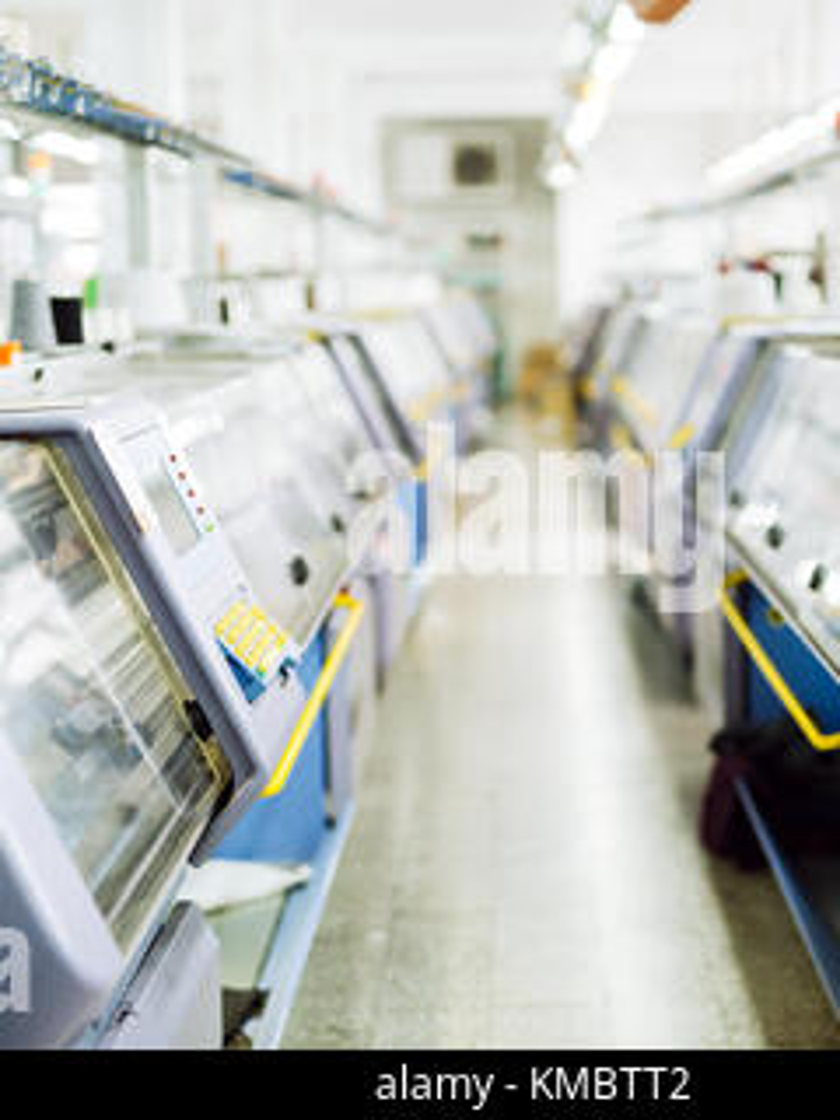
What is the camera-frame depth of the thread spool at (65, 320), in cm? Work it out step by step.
Opposite edges: (67, 295), (67, 346)
Physical size parallel to the image plane ≈ 13.8 cm
Size in pixels = 346 − 295 = 51 px
Focal length ≈ 1470 px
Distance from the camera = focal length × physical size ÷ size in pixels = 1470 × 13.8 ÷ 51 = 397.8 cm
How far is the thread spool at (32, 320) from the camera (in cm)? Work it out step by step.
Opposite edges: (32, 279), (32, 352)
Physical size parallel to the image plane ≈ 18.1 cm
Size in pixels = 352 − 279 = 73 px
Distance from the camera = focal length × physical size ÷ size in pixels = 1470 × 18.1 ÷ 73 = 364.5 cm
